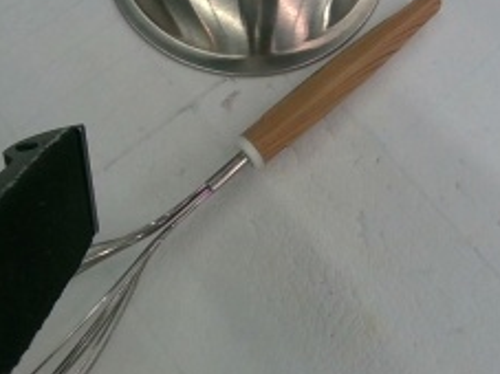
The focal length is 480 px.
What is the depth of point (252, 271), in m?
0.205
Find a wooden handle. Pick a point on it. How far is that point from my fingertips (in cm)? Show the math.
Where the fingertips would meet: pixel (306, 150), depth: about 11.2 cm
Wooden handle: pixel (311, 100), depth: about 20.6 cm
Ahead = object depth - fingertip depth = 20.6 - 11.2 = 9.4 cm
Right of the fingertips: about 1.0 cm
Down from the fingertips: about -1.6 cm
Straight-line distance = sqrt(ahead^2 + right^2 + down^2) = sqrt(9.4^2 + 1.0^2 + (-1.6)^2) = 9.6 cm
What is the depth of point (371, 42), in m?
0.218
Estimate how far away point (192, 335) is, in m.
0.197
